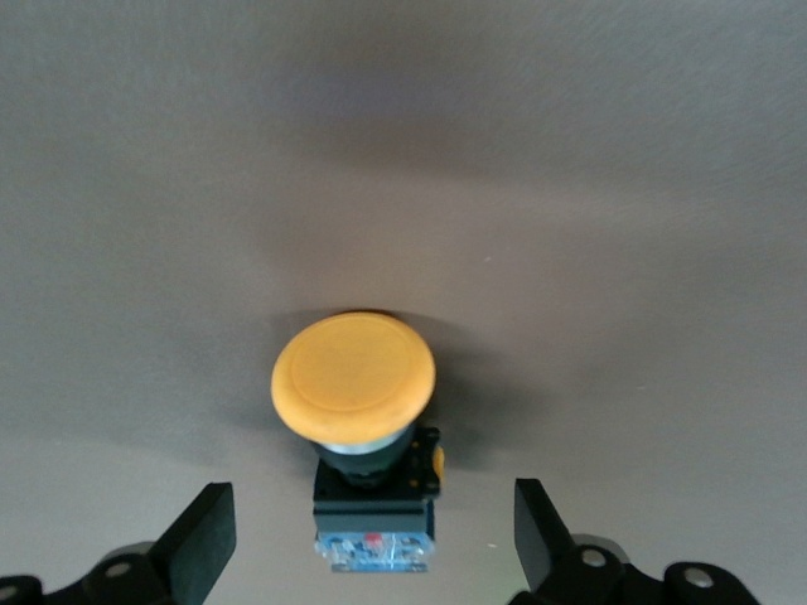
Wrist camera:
Seen from the wrist camera, the yellow button seen at (356, 417) is offset from the fingertips by 1mm left.
In this image, the depth of the yellow button seen at (356, 417) is roughly 109mm.
In the gripper's frame, the yellow button seen at (356, 417) sits relative to its pointing line, up or down, at 42mm up.
